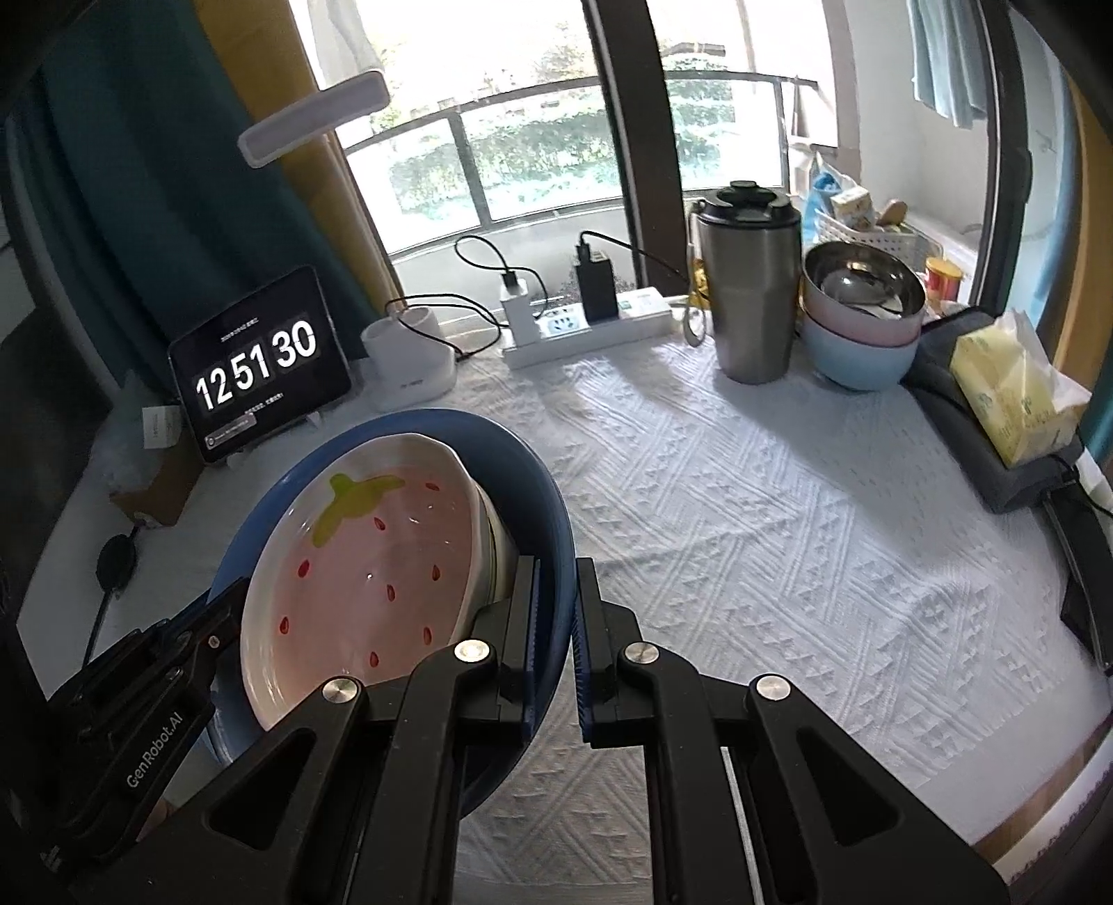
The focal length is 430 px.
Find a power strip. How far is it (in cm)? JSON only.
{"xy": [643, 312], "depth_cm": 43.9}
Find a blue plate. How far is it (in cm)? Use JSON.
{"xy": [515, 479], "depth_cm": 14.3}
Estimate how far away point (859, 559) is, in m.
0.221
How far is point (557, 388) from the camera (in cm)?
41.9
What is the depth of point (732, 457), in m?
0.310
